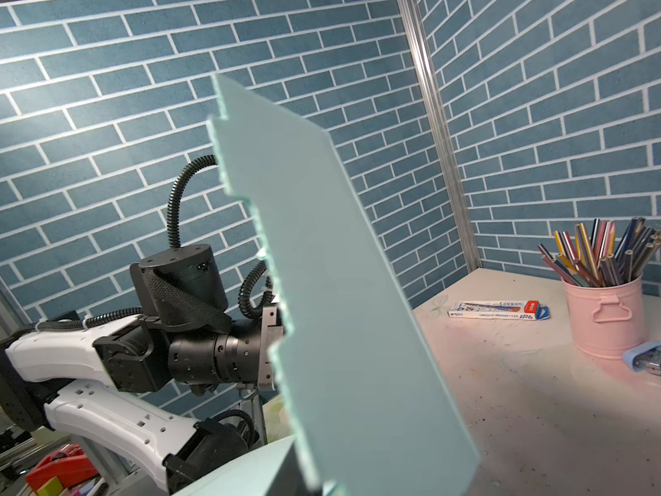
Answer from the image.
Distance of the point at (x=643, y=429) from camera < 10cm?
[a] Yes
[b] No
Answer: b
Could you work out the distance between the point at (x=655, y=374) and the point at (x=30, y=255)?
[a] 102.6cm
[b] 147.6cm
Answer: a
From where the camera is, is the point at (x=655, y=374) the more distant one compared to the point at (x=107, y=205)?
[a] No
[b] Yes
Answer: a
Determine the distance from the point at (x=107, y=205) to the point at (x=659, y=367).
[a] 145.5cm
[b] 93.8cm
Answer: b
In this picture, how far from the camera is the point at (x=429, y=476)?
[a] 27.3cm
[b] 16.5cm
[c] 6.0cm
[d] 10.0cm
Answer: c
